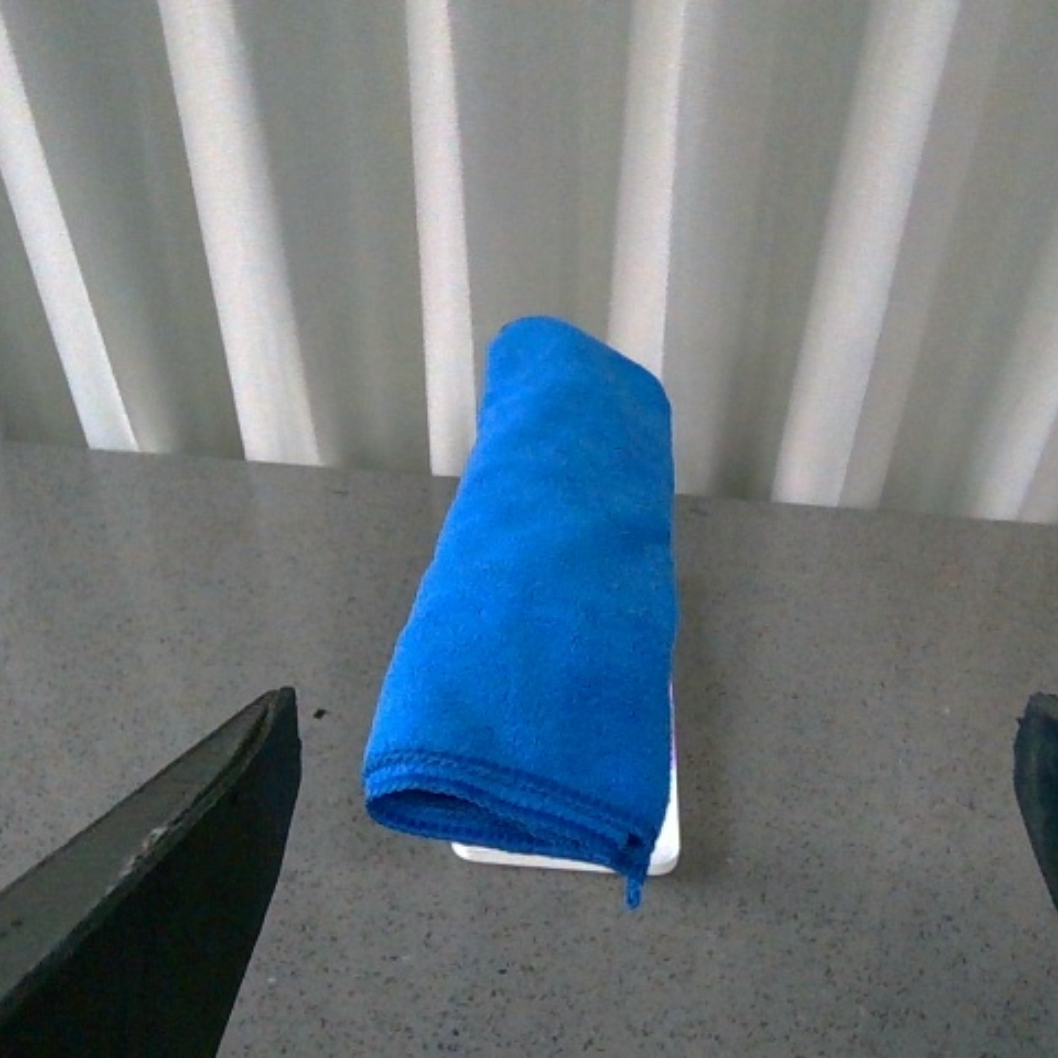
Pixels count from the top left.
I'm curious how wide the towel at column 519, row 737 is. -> 9.9 cm
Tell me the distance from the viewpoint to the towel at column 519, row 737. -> 28.1 cm
